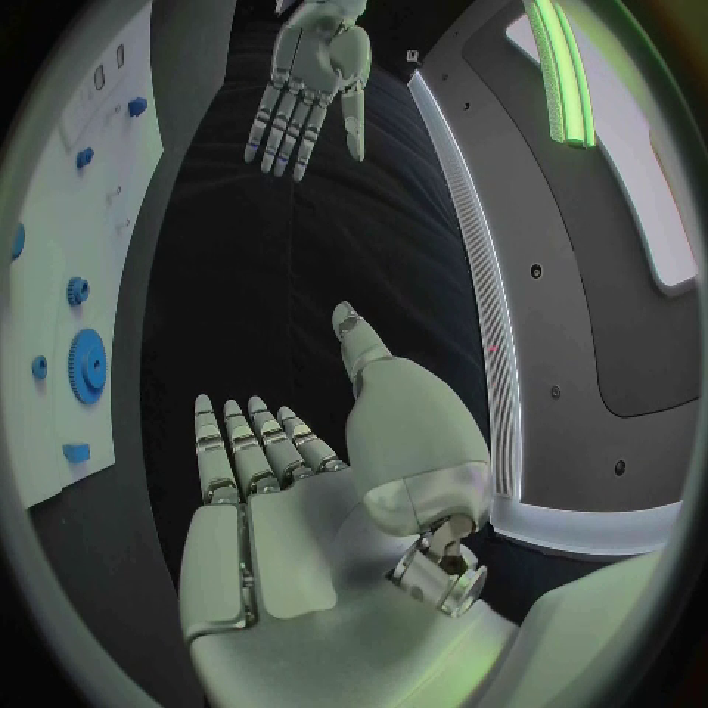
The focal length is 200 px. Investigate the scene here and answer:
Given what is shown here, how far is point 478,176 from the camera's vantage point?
1.136m

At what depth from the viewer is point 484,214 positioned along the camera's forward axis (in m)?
1.138
